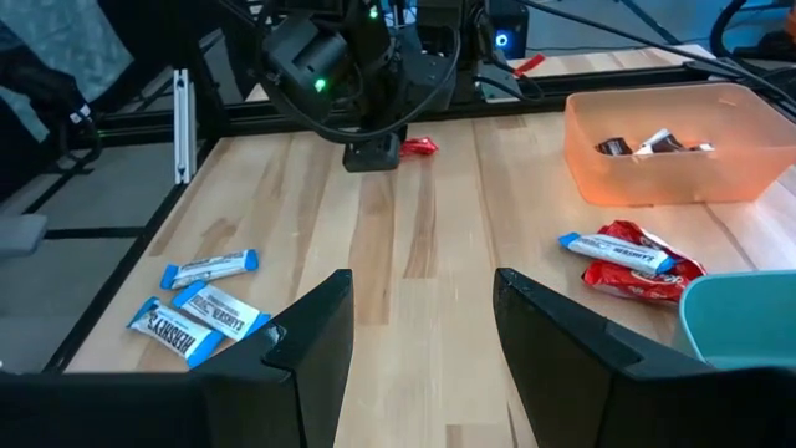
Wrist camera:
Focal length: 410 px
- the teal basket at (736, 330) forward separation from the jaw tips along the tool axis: 12.8 centimetres
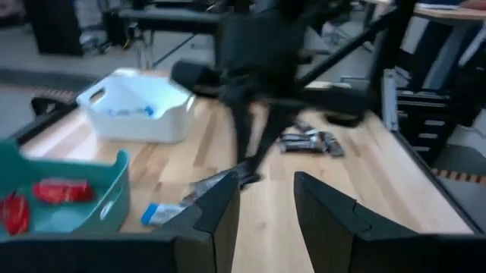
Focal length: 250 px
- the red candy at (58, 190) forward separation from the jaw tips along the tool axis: 18.6 centimetres
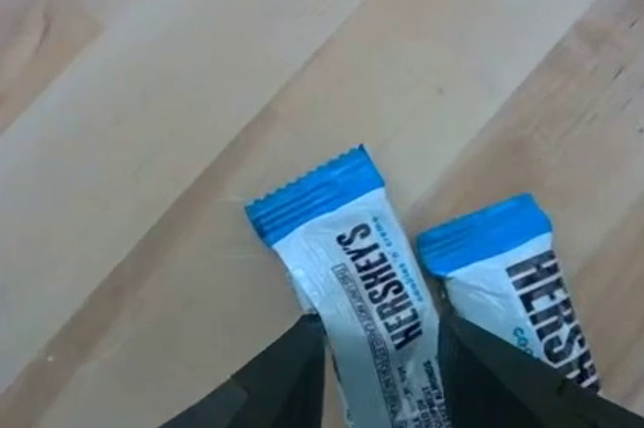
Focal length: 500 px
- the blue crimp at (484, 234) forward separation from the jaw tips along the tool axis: 1.8 centimetres
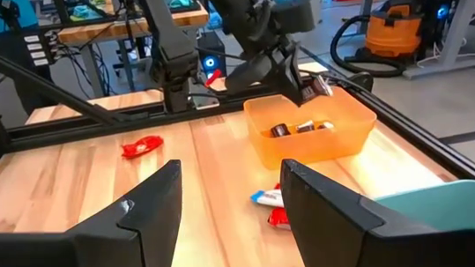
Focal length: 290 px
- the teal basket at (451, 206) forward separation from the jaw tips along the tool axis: 15.6 centimetres
